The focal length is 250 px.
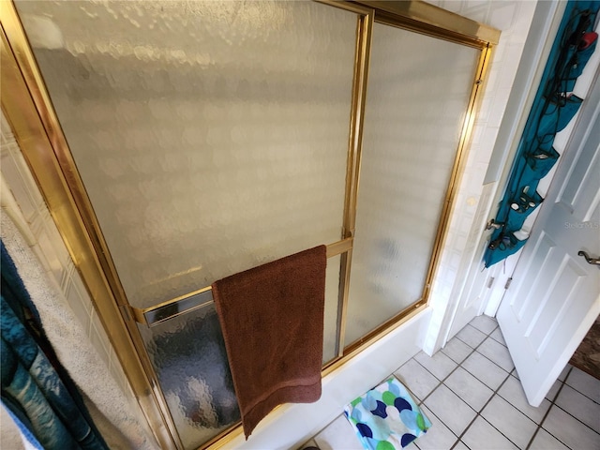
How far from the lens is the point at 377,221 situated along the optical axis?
1.06 metres

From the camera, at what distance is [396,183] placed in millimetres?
1039

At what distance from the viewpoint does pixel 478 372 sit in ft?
5.03

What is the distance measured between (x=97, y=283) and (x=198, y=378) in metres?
0.47

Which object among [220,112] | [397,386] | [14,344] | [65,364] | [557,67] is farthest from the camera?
[397,386]

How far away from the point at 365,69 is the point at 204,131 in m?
0.50

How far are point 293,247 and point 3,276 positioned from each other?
2.14ft

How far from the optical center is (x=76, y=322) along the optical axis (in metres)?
0.38

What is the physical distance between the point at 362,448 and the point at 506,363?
1096 mm

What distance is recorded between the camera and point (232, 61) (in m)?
0.57

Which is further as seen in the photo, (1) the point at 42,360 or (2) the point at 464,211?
(2) the point at 464,211

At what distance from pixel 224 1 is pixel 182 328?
812mm

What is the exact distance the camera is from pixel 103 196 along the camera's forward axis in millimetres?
521

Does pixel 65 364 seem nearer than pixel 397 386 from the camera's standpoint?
Yes

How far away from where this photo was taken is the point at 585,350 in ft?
5.30

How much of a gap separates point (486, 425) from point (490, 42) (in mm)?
1759

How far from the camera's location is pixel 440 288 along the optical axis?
57.7 inches

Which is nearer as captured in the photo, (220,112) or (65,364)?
(65,364)

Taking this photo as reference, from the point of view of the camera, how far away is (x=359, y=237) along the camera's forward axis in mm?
1018

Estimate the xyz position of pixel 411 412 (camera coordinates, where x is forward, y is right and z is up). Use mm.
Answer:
(1317, 577, -976)

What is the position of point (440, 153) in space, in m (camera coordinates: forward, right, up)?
(1.14, 0.63, 0.32)

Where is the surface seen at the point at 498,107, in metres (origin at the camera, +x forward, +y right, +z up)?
(1.05, 0.82, 0.49)

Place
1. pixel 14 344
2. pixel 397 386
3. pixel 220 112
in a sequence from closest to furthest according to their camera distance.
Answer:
1. pixel 14 344
2. pixel 220 112
3. pixel 397 386
